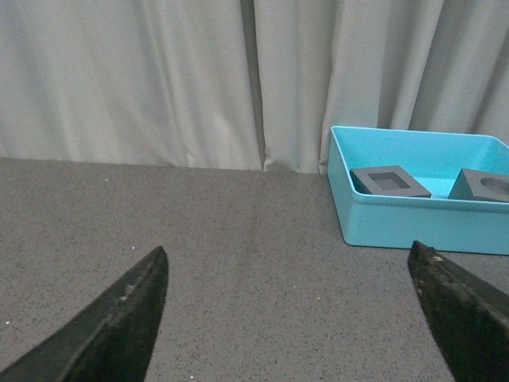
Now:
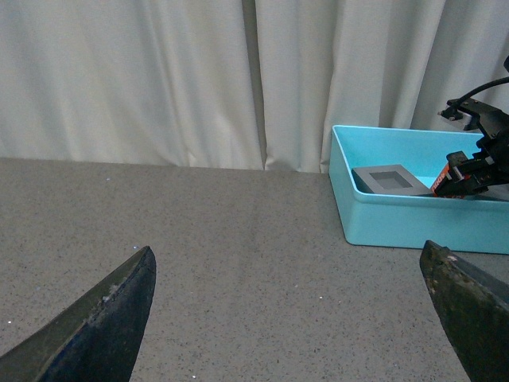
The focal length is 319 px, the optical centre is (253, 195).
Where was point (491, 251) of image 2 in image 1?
[488, 251]
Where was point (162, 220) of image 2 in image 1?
[161, 221]
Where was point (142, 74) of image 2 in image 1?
[141, 74]
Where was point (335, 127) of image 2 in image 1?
[333, 128]
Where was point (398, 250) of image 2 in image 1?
[397, 250]
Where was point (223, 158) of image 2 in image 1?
[222, 159]
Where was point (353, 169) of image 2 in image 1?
[351, 170]
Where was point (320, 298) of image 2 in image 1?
[319, 298]
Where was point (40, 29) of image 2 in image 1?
[38, 30]
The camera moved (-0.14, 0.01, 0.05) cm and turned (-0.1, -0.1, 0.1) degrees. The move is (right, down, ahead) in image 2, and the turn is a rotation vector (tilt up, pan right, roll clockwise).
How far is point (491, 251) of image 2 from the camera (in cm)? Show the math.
In image 1: (488, 251)
Lens distortion: small
With the camera's turn undone = (488, 251) rotated by (0.1, 0.1, -0.1) degrees = (489, 250)
Parallax in x = 489 - 491 = -2 px, too small to triangulate
Depth by eye ≈ 47.7 cm
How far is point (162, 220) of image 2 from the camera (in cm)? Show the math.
In image 1: (161, 221)
Lens distortion: small
With the camera's turn undone = (161, 221) rotated by (0.1, 0.1, -0.1) degrees = (162, 221)
Parallax in y = 221 - 220 = 1 px, too small to triangulate
Depth by eye ≈ 53.0 cm
